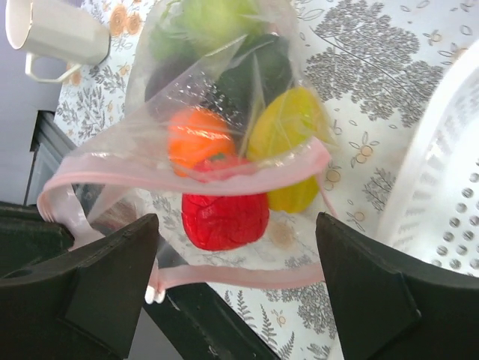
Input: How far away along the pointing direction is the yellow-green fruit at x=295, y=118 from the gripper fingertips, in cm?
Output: 10.0 cm
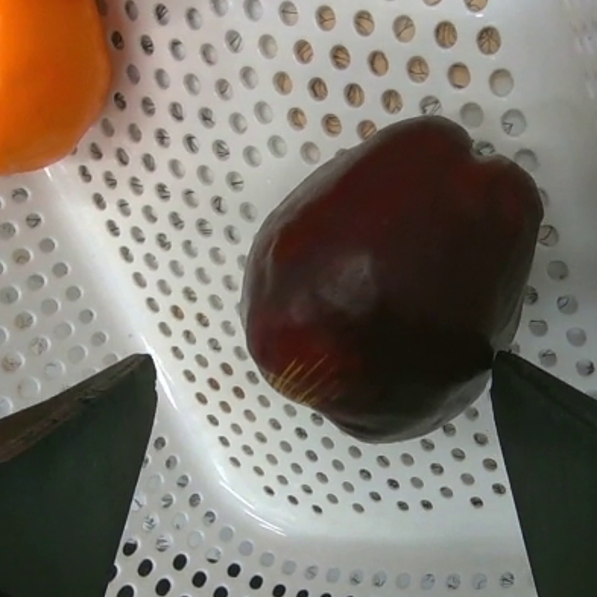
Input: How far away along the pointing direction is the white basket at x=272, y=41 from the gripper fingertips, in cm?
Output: 10.3 cm
